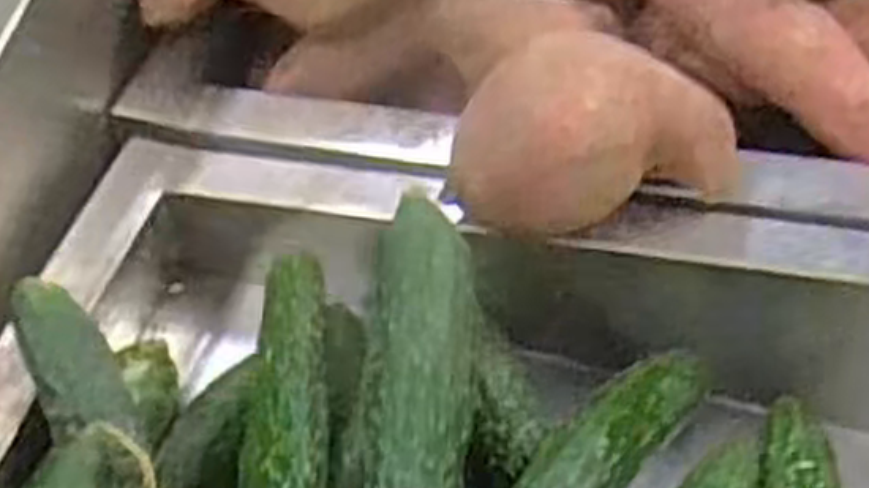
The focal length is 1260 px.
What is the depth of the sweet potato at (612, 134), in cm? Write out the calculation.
Opposite edges: (452, 141), (737, 140)
Physical size: about 10.6 cm
Size in pixels = sqrt((737 - 452)^2 + (141 - 140)^2) = 285 px
Distance = focal length * physical size / size in pixels = 1260 * 10.6 / 285 = 46.9 cm
